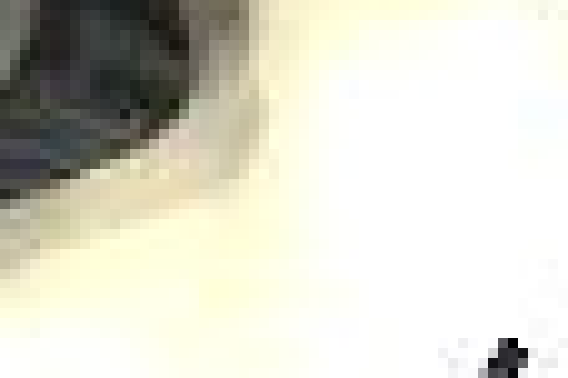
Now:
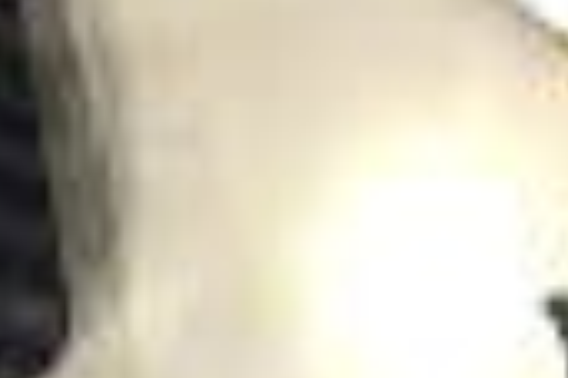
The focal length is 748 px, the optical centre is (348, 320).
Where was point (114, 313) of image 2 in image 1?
[237, 75]
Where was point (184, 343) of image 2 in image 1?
[306, 99]
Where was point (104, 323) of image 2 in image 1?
[226, 84]
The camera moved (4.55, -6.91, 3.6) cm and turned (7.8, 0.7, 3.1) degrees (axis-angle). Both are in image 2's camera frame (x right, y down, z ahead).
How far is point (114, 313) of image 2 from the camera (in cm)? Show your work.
Same point in image 1: (237, 75)
Lens distortion: too large to triangulate
Depth by eye ≈ 35.6 cm
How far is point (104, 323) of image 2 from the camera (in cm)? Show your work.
Same point in image 1: (226, 84)
Lens distortion: too large to triangulate
Depth by eye ≈ 35.7 cm
